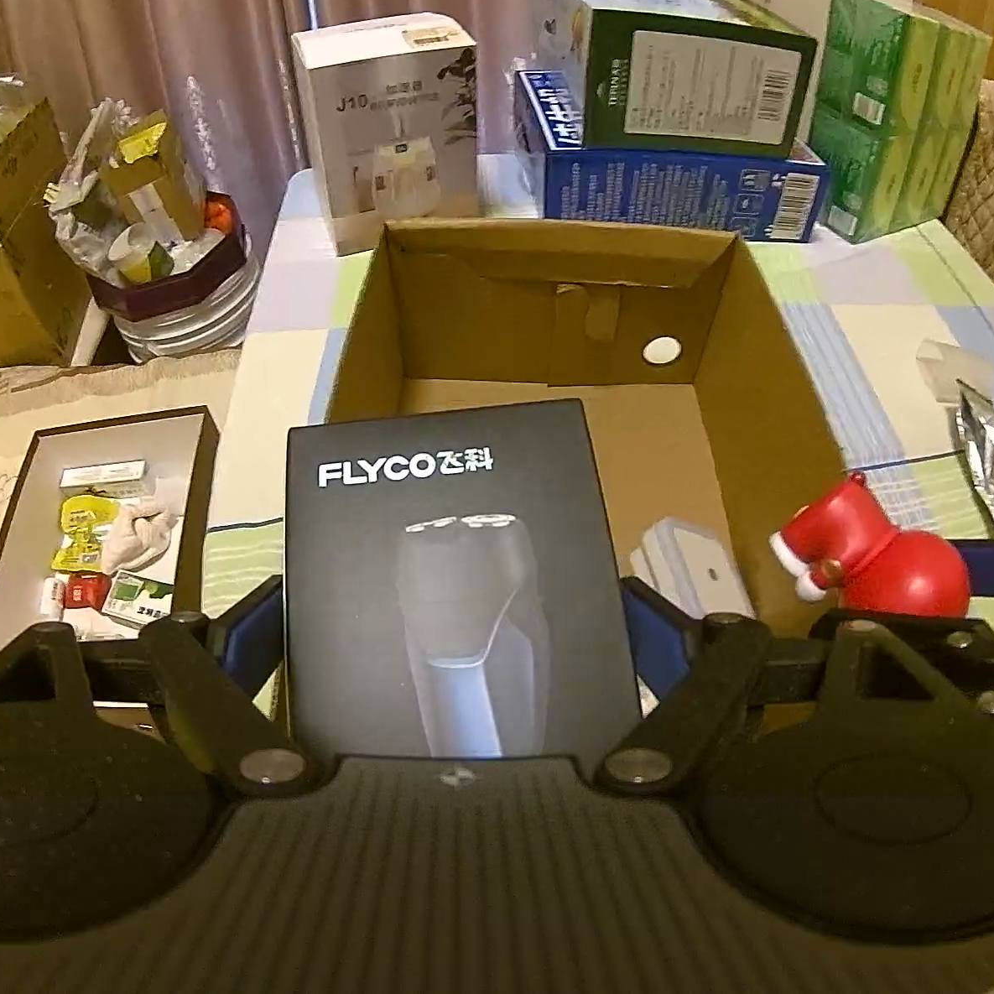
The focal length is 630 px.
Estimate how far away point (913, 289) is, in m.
0.50
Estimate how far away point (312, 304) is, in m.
0.49
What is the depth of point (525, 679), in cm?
12.6
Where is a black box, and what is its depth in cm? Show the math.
Position in the image: (448, 575)
Edges: (287, 614), (617, 582)
Span in the image = √((617 − 287)² + (614 − 582)²) = 332 px
Real span ≈ 7.5 cm
Distance from the camera = focal length × real span / span in the image = 630 × 7.5 / 332 = 14.2 cm
